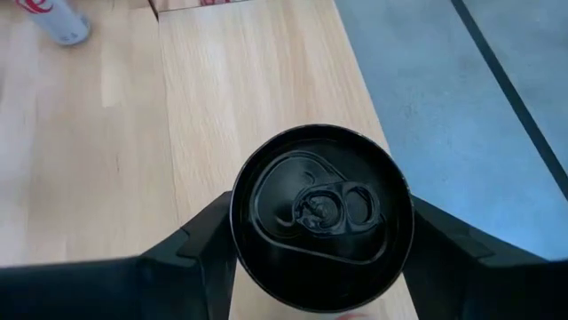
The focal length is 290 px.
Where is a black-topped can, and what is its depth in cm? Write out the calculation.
Pixel: (322, 213)
Opposite edges: (231, 218), (413, 218)
Size in pixels = 413 - 231 = 182 px
Real size ≈ 5.6 cm
Distance = focal length × real size / size in pixels = 290 × 5.6 / 182 = 8.9 cm
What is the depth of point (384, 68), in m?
1.463
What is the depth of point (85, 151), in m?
0.405
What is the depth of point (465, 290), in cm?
6.5
